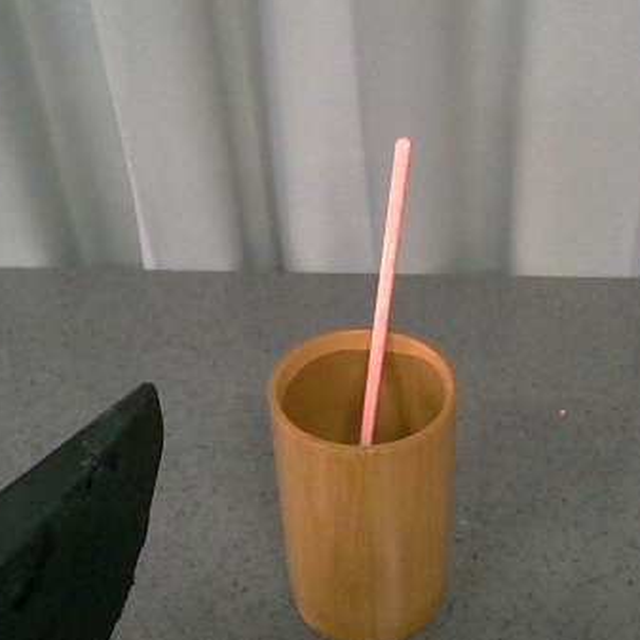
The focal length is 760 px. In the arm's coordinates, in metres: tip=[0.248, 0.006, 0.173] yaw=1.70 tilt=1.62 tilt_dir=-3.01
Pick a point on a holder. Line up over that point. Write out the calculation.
Holder: at (363, 534)
Going straight down, the gripper lands: below the picture
Error right in the picture ≈ -0.028 m
Error up in the picture ≈ 0.145 m
Picture right, in the arm's axes = (cos(yaw), sin(yaw)) = (cos(1.70), sin(1.70)) = (-0.129, 0.992)
Picture up, in the arm's axes = (-sin(yaw), cos(yaw)) = (-0.992, -0.129)
Move = error right · picture right + error up · picture up = -0.028 · (-0.129, 0.992) + 0.145 · (-0.992, -0.129) = (-0.140, -0.046) m
New position = tip + move = (0.248, 0.006) + (-0.140, -0.046) = (0.108, -0.040) m
Length of the move = √((-0.140)² + (-0.046)²) = 0.147 m
Lined up before the move (within 0.02 m)? 0.147 ≥ 0.02, so no
